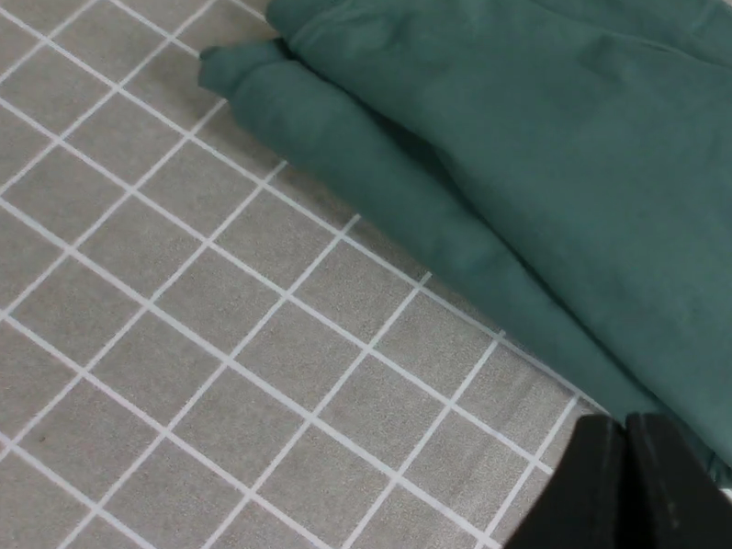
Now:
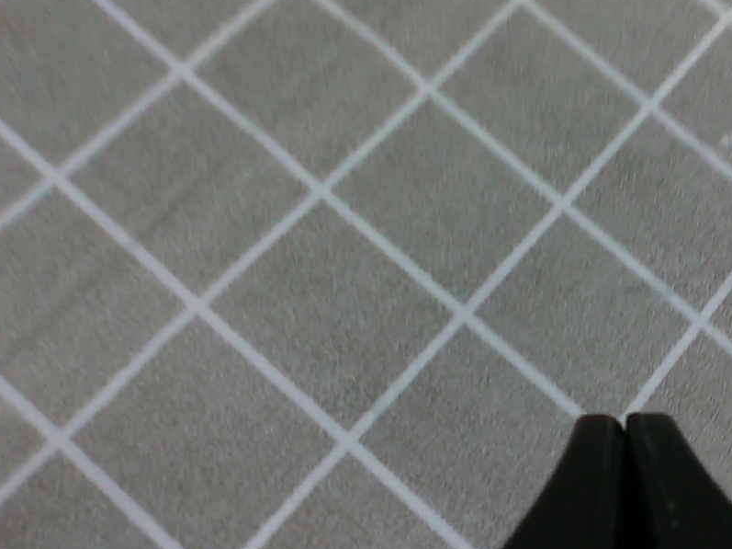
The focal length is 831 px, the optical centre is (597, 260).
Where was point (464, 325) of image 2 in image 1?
out of view
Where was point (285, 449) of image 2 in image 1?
out of view
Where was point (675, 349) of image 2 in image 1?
out of view
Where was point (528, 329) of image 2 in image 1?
out of view
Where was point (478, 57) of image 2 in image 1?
out of view
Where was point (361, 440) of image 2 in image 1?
out of view
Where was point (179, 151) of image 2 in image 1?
out of view
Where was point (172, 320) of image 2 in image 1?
out of view
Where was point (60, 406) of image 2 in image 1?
out of view
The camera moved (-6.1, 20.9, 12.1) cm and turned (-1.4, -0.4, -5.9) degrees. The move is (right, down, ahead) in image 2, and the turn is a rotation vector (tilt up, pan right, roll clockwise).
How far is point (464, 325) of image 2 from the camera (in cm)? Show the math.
Match in image 1: out of view, so can't triangulate
Estimated depth: about 20.9 cm
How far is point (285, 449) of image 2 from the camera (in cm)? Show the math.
Match in image 1: out of view, so can't triangulate
Estimated depth: about 19.3 cm
